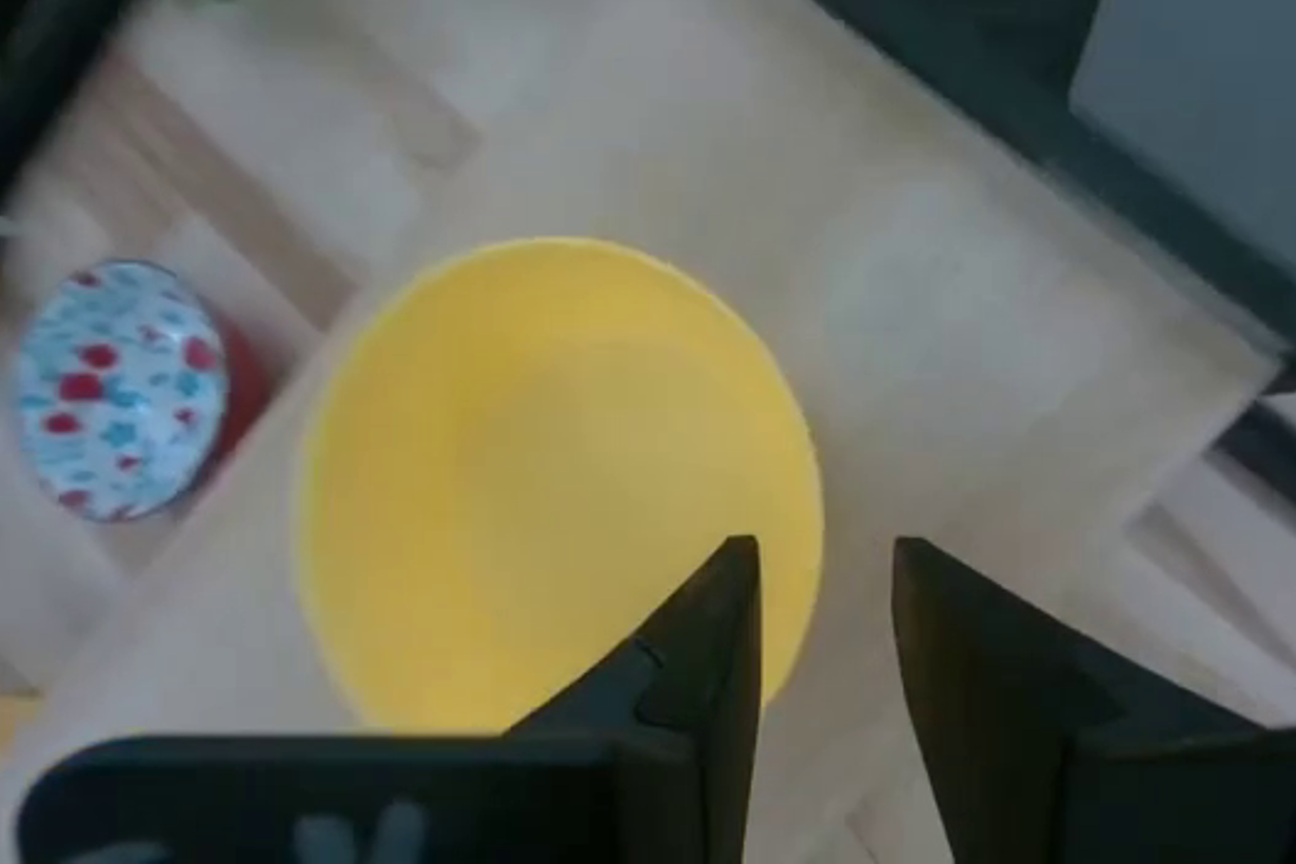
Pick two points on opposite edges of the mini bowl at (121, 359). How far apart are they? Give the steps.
Physical span ~ 10.6 cm
Edge pixels: (37, 474), (203, 307)
Span in the image = sqrt((203 - 37)**2 + (474 - 307)**2) = 235 px
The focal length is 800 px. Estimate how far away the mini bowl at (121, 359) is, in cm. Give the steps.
Depth = focal length * physical span / span in the image = 800 * 10.6 / 235 = 36.1 cm
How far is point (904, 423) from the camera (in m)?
0.198
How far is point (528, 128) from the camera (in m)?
0.221
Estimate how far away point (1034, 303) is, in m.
0.192
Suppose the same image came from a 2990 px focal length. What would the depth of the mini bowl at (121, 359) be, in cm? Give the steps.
Depth = focal length * physical span / span in the image = 2990 * 10.6 / 235 = 134.9 cm
